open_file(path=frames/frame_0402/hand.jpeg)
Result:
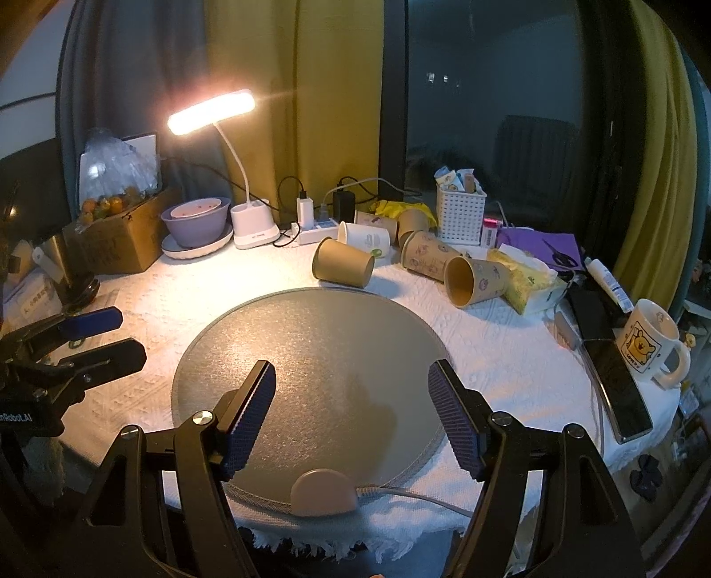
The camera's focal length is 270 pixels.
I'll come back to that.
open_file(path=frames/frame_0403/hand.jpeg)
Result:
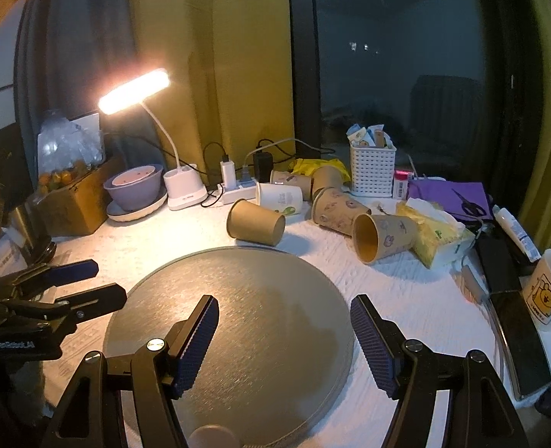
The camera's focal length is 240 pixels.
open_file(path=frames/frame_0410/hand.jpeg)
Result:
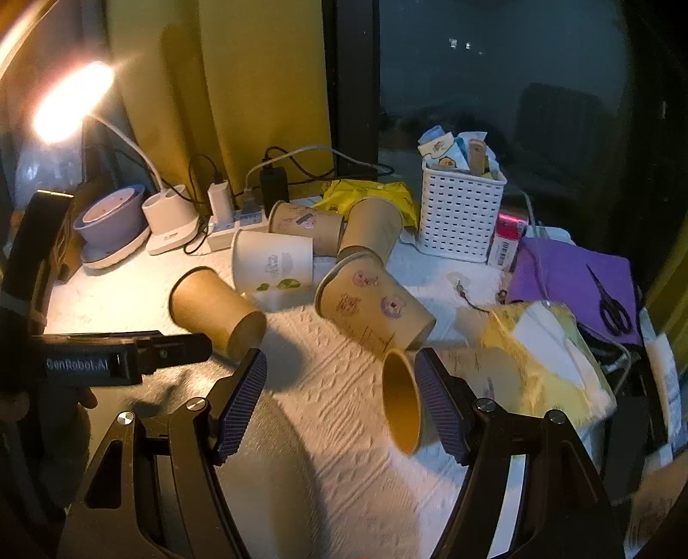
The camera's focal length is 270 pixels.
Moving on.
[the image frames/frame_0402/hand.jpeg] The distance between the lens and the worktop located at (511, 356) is 29.1 cm.
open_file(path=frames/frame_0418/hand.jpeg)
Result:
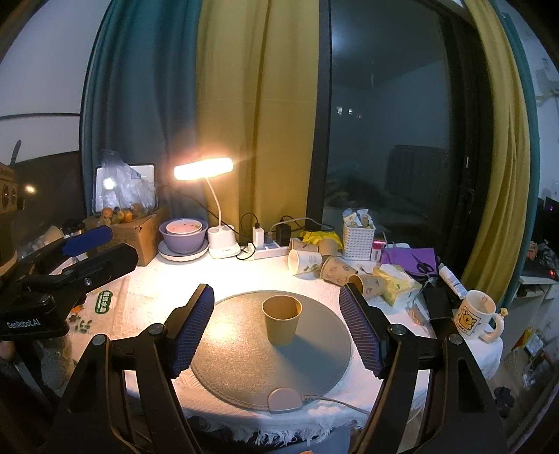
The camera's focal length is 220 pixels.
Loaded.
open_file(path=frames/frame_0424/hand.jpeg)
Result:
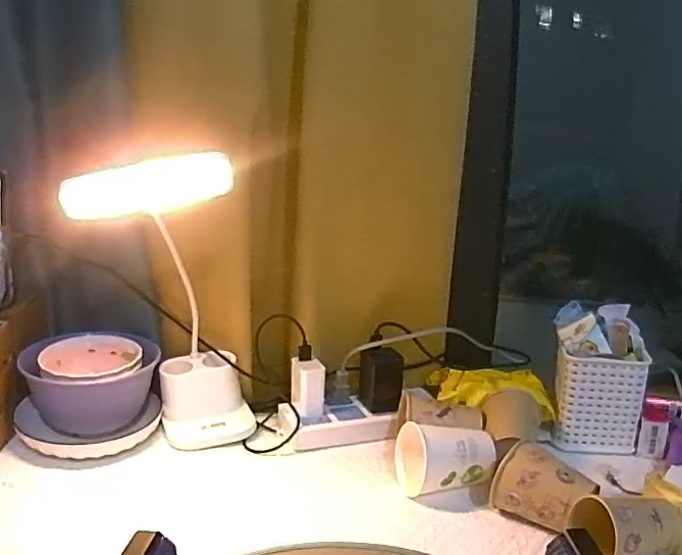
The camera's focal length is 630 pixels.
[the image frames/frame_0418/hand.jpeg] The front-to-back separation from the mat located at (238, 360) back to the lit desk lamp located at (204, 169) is 19.2 cm.
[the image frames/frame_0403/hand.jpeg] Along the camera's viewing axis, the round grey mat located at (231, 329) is 25.0 cm out.
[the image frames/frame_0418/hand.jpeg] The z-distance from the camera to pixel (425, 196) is 91.9 cm.
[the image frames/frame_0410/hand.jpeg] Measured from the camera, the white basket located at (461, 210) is 28.3 cm away.
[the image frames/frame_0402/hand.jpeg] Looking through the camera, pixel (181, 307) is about 37.5 cm away.
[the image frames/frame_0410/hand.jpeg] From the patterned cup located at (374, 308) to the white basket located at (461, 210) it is 18.0 cm.
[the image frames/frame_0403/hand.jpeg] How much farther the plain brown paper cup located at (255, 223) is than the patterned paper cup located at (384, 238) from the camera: 7.8 cm.
